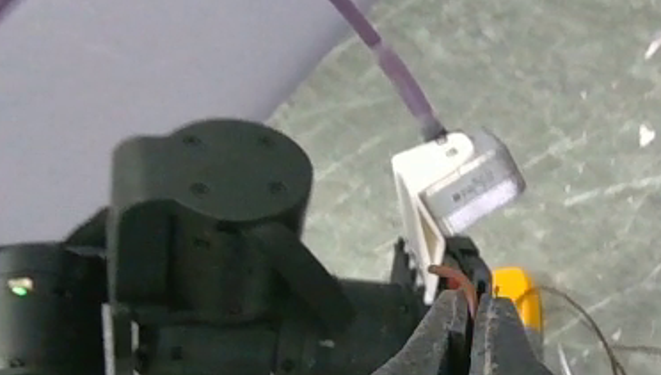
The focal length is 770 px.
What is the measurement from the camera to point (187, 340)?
33.3cm

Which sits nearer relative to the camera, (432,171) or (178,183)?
(178,183)

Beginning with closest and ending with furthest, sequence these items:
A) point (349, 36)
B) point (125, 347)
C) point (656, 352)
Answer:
1. point (125, 347)
2. point (656, 352)
3. point (349, 36)

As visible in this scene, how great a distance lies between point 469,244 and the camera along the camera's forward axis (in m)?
0.351

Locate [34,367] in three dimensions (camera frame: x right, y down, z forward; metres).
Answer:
(-0.102, 0.064, 0.300)

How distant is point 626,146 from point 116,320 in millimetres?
329

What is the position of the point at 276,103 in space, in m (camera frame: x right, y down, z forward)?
(-0.047, -0.078, 0.762)

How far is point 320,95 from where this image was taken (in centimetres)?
70.7

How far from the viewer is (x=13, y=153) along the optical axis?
68.4 cm

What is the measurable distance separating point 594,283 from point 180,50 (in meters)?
0.411

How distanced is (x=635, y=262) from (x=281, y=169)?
0.814ft

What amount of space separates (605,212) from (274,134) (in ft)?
0.824

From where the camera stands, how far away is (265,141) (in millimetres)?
313

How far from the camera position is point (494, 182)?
0.320 metres

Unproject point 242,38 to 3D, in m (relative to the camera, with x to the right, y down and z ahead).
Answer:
(-0.072, -0.130, 0.715)

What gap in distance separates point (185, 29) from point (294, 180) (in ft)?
1.380

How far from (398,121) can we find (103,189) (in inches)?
10.73

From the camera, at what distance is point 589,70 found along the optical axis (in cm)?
53.2

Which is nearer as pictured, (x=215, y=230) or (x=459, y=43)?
(x=215, y=230)

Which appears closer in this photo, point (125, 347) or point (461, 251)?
point (125, 347)

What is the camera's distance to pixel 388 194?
1.963ft

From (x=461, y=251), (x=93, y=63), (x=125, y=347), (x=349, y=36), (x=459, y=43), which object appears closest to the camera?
(x=125, y=347)

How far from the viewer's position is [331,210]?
62.9 cm
